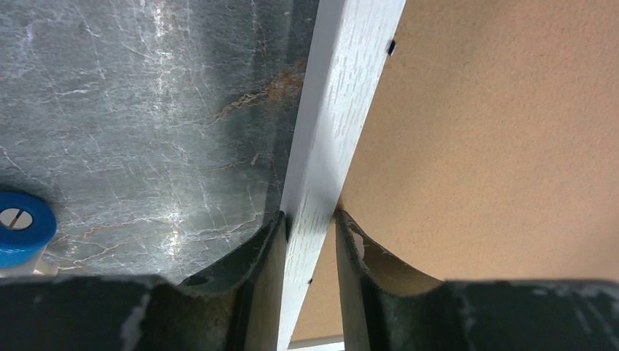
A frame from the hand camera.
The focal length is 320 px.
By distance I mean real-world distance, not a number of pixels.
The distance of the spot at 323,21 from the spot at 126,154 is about 93 mm.
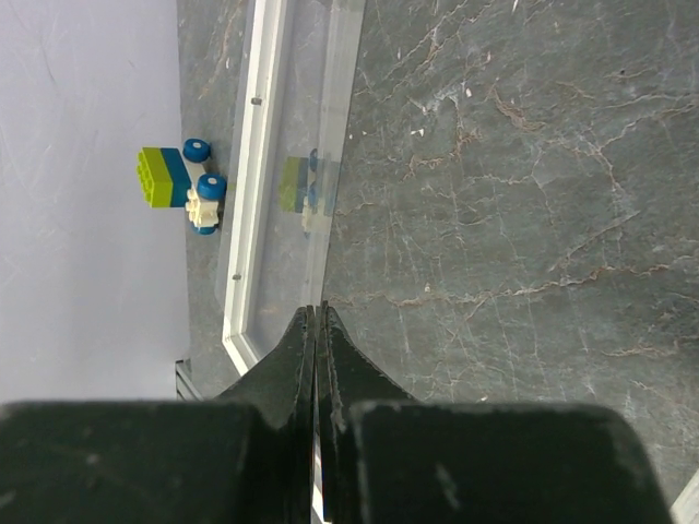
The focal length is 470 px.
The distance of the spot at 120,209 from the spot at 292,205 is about 406 mm.
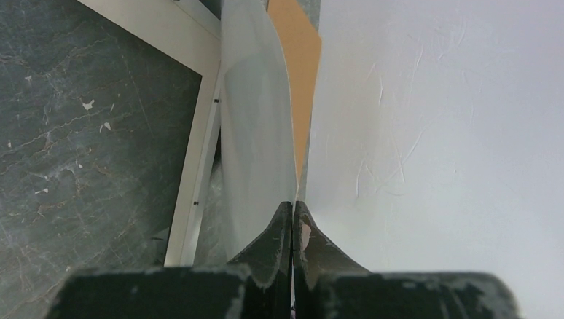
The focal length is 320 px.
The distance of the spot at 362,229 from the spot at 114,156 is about 719 mm.
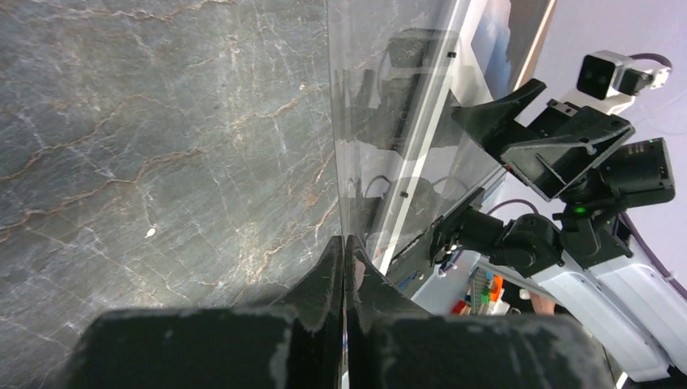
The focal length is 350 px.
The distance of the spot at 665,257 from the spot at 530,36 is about 508 mm.
